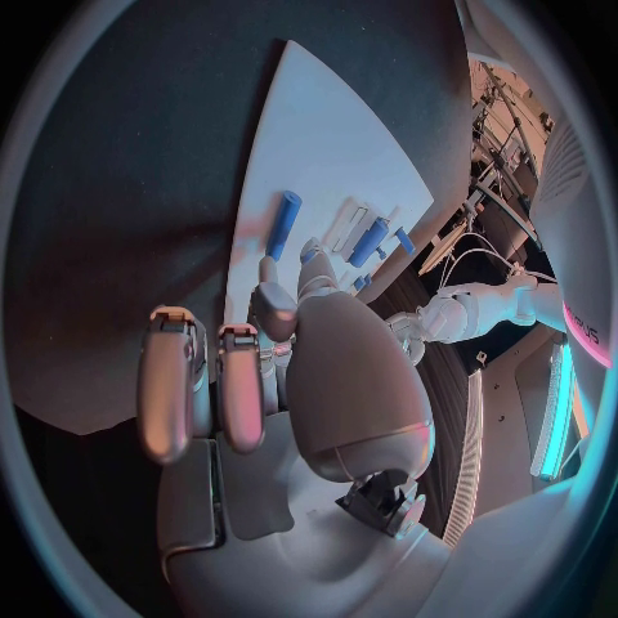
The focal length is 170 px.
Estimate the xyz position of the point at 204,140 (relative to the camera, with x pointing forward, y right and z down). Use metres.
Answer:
(0.065, -0.052, -0.070)

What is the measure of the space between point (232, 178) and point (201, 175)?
0.064 feet

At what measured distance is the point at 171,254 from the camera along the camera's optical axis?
100 mm

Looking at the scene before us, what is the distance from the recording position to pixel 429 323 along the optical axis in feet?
1.095

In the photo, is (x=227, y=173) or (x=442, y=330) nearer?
(x=227, y=173)

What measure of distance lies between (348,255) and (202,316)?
0.183 metres

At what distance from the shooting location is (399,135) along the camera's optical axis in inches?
4.69

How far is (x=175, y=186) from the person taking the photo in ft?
0.237

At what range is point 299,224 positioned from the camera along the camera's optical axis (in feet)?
0.493

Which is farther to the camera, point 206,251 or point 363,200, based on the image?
point 363,200

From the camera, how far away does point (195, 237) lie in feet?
0.339

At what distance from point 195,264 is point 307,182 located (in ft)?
0.331

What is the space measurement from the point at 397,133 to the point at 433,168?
143 millimetres

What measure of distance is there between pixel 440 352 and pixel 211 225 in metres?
2.445

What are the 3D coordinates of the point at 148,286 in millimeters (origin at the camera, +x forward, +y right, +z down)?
(103, -122, -14)

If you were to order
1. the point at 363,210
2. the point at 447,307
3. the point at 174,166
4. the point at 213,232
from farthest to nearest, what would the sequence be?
the point at 447,307
the point at 363,210
the point at 213,232
the point at 174,166

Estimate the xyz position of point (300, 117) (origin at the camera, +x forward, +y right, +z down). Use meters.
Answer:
(0.079, -0.002, -0.091)

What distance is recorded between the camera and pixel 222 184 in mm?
89

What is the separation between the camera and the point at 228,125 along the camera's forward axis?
0.066 meters

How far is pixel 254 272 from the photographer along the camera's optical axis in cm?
16.5

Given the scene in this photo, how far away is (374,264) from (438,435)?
5.576 ft

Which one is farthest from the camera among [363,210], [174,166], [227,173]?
[363,210]

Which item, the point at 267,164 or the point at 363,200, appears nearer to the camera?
the point at 267,164
